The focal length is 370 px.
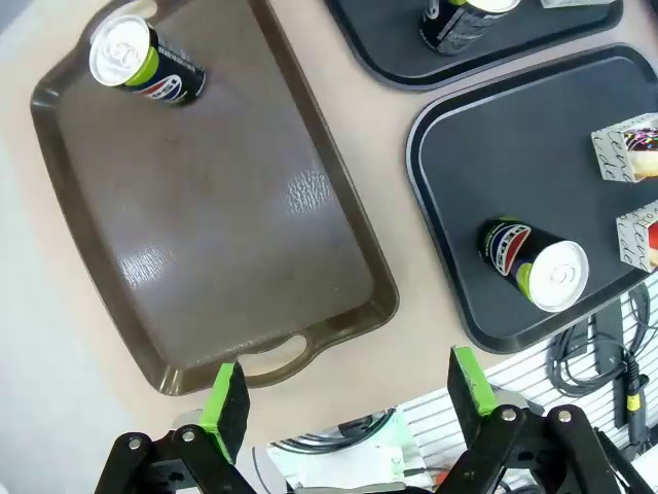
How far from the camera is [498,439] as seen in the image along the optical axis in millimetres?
82

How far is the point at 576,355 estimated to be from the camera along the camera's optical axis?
511mm

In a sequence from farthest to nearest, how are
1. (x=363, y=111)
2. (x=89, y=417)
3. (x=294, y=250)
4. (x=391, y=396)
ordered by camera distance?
(x=89, y=417) → (x=391, y=396) → (x=294, y=250) → (x=363, y=111)

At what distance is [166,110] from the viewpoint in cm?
32.1

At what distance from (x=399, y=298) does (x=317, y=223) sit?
4.00 inches

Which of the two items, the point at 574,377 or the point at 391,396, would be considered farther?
the point at 574,377

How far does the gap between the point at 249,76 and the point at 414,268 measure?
9.35 inches

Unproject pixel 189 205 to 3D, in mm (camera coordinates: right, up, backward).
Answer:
(-134, 45, -341)

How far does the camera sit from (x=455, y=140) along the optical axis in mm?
319

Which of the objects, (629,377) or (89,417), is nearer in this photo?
(89,417)

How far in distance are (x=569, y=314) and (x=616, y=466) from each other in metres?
0.332

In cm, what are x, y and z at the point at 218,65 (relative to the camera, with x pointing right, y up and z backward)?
(-10.4, 17.5, -30.9)

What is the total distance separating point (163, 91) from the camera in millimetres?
255

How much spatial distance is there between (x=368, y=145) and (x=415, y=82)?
0.242ft

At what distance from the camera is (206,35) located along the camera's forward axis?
302 millimetres

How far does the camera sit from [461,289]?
1.145ft

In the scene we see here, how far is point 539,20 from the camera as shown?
282 millimetres

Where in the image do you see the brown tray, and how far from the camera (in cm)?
[207,216], 34.3 cm
